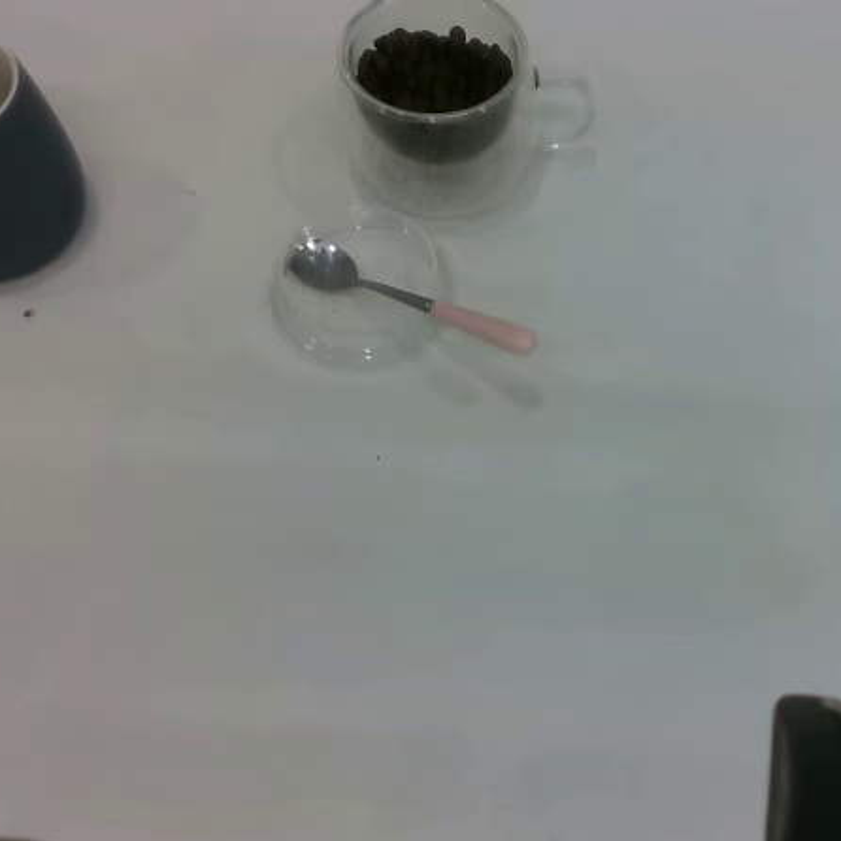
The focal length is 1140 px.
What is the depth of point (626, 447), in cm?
52.2
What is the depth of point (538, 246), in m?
0.573
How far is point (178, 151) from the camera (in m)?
0.589
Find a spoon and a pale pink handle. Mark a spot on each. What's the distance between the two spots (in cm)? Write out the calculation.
Spoon: pixel (319, 264), depth: about 55.9 cm
Pale pink handle: pixel (487, 329), depth: about 53.6 cm
Offset across the image: about 8.9 cm
Depth offset = 55.9 - 53.6 = 2.3 cm
Distance = sqrt(offset across the image^2 + depth offset^2) = sqrt(8.9^2 + 2.3^2) = 9.2 cm
